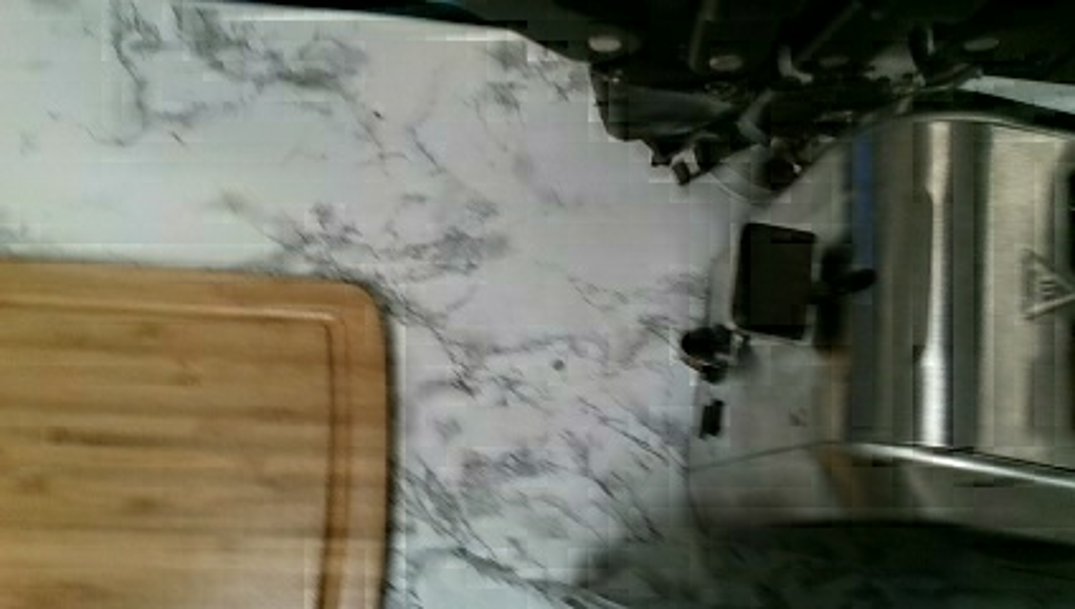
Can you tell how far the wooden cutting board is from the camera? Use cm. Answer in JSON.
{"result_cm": 35.7}
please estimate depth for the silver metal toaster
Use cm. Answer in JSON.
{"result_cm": 24.4}
